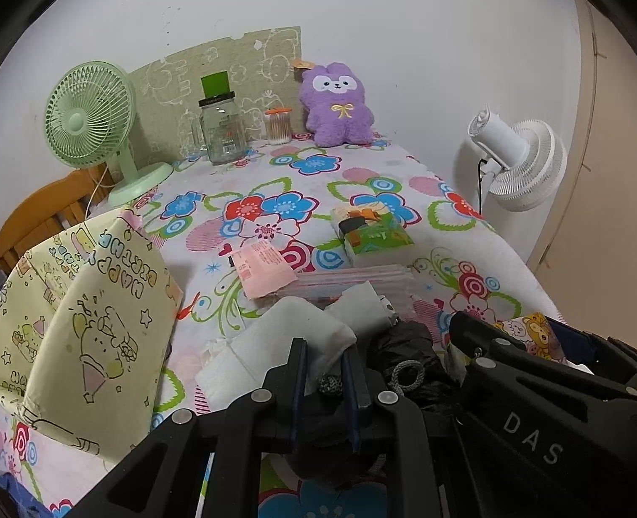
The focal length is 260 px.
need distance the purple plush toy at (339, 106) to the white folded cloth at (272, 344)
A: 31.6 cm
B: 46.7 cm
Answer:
B
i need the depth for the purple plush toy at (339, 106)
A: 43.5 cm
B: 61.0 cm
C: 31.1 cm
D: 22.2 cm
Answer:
A
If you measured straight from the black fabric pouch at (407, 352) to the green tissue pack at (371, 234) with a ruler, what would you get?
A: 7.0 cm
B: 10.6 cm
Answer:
B
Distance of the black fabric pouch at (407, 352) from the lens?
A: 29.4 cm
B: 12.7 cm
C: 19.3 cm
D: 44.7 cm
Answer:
B
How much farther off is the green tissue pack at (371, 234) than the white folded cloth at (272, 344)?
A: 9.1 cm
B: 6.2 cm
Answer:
A
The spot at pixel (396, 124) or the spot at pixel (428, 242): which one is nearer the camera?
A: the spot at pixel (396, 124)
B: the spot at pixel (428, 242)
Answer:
B
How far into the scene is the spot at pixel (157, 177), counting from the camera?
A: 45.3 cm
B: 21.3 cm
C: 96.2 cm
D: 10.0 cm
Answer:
A
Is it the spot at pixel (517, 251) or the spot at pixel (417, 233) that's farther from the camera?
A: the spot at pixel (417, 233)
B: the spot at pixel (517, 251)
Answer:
B
